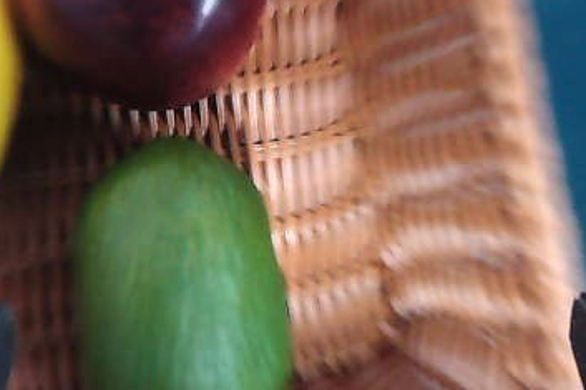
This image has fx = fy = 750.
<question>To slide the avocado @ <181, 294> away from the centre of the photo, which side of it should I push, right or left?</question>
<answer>right</answer>
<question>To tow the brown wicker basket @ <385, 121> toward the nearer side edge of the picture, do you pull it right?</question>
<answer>yes</answer>
